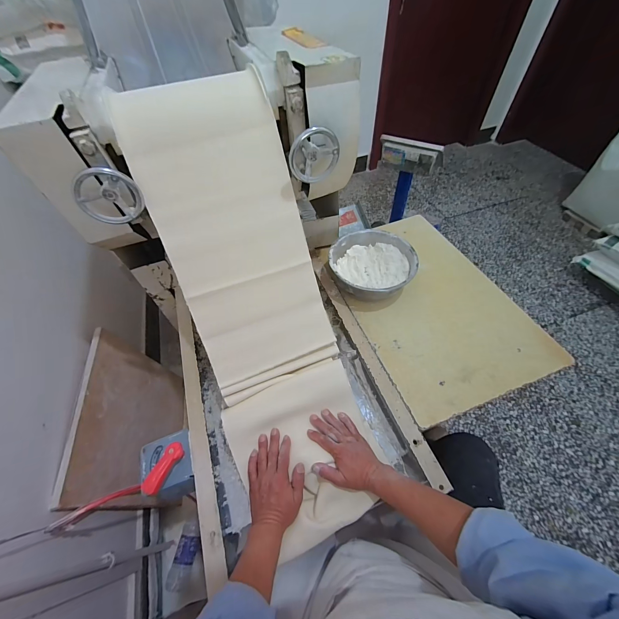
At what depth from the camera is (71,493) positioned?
2.020 ft

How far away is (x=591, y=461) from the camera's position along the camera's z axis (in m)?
0.996

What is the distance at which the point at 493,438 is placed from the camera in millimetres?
1056

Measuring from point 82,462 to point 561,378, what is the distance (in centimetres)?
170.6

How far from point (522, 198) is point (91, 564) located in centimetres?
271.9

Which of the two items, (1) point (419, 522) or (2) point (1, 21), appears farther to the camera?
(2) point (1, 21)

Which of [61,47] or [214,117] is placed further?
[61,47]

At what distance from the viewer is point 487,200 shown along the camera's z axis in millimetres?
1922

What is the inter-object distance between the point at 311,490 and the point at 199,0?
1.109 meters

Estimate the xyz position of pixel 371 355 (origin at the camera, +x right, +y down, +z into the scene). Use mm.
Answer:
(142, 105, 624)

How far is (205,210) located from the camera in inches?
21.34

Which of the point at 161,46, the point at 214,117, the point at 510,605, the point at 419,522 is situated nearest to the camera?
the point at 510,605

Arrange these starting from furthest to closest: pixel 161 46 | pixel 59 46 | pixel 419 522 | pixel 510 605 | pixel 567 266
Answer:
pixel 567 266
pixel 59 46
pixel 161 46
pixel 419 522
pixel 510 605

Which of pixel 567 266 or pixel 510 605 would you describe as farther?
pixel 567 266

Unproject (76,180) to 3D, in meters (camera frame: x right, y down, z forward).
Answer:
(-0.357, -0.197, 0.421)

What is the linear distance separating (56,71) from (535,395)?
1.784m

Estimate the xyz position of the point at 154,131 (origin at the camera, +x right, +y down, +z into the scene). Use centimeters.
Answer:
(-26.6, -30.6, 47.2)

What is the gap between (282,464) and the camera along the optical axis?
517 mm

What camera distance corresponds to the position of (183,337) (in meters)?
0.686

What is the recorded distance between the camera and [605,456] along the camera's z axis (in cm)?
100.0

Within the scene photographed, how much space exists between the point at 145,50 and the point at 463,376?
103.2 cm

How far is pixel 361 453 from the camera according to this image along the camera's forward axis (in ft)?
1.666

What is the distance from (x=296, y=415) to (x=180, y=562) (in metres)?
0.704
